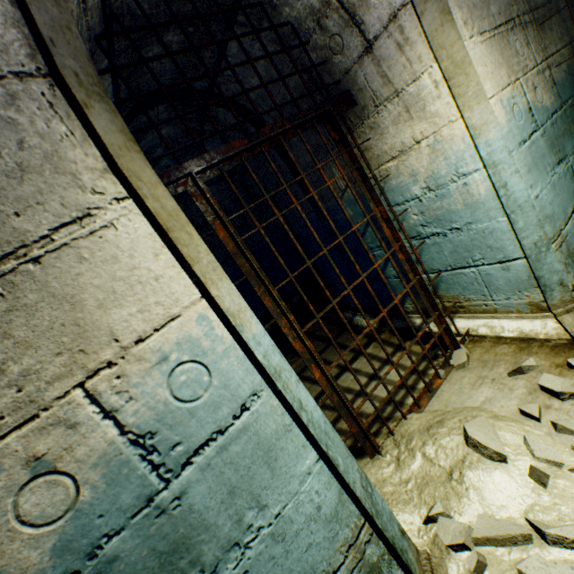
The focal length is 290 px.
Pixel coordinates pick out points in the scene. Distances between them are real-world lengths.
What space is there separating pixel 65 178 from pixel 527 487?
2063mm

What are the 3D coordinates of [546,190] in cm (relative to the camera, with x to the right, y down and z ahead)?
(167, -62, 184)

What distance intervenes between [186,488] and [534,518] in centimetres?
143

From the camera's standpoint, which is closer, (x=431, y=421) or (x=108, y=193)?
(x=108, y=193)

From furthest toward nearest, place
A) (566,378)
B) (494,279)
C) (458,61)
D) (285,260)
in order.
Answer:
(285,260) > (494,279) > (566,378) > (458,61)

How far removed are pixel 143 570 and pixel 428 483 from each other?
142cm

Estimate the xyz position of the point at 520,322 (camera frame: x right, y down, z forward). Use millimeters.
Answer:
(1708, 259, 2098)

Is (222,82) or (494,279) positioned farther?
(222,82)

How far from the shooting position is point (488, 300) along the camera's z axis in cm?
222

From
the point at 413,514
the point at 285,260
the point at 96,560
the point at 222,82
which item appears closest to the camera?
the point at 96,560

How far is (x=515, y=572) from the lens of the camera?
1.06m

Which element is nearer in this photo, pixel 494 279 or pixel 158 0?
pixel 158 0

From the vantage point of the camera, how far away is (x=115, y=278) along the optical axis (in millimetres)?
733

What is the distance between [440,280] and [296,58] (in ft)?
6.78

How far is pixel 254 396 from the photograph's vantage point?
87cm

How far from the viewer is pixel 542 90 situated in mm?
1942

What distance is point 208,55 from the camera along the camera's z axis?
85.6 inches

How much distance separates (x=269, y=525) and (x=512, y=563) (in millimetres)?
1002

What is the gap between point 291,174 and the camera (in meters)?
3.07

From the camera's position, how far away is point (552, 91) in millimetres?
2018

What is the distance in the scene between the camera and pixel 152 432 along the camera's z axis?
0.74 m

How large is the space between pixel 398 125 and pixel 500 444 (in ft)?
6.50

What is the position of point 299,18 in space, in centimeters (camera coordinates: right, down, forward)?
(8, -175, 187)
